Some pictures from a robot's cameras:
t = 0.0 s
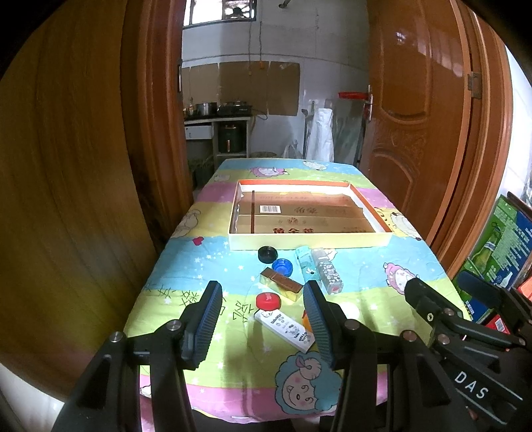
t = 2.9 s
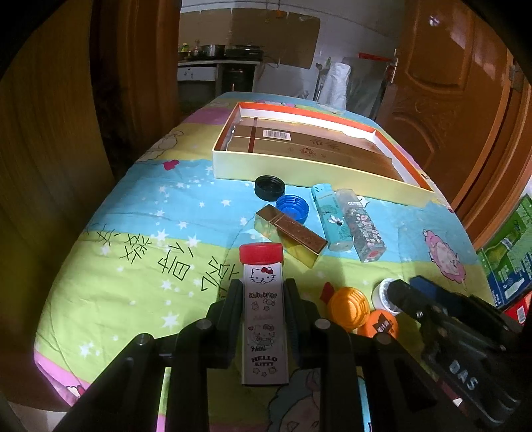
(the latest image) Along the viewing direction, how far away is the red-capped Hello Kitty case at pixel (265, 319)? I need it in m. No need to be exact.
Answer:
Looks like 0.11 m.
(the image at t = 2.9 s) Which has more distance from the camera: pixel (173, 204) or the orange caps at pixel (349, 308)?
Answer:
Pixel (173, 204) is the more distant one.
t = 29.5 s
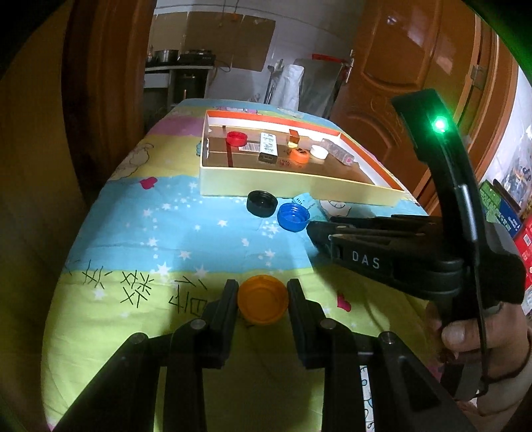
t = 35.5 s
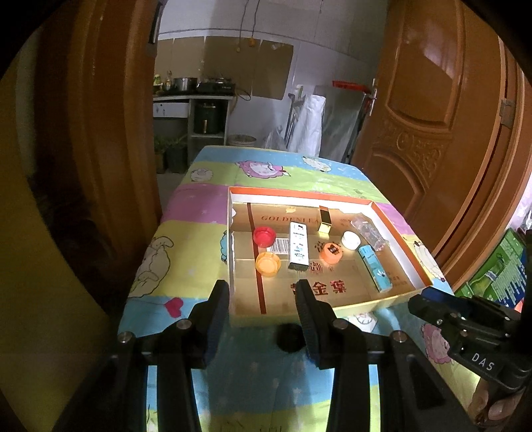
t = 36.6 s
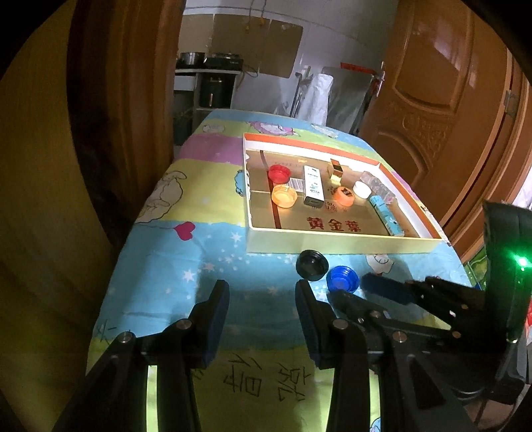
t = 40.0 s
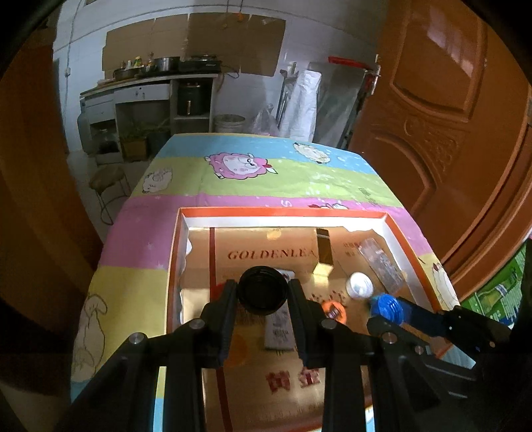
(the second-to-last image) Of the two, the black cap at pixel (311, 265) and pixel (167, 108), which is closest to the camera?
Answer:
The black cap at pixel (311, 265).
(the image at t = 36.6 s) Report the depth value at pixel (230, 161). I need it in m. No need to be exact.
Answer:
It's 0.30 m away.
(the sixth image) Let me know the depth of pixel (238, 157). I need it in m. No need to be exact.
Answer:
Somewhere near 0.38 m.
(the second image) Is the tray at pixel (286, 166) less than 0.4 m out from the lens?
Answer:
Yep.
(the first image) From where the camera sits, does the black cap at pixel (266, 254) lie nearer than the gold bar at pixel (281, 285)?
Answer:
Nope.
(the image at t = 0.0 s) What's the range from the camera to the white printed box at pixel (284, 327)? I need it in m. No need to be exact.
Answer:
0.21 m from the camera.
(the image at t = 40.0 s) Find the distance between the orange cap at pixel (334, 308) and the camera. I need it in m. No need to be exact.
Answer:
It's about 0.18 m away.
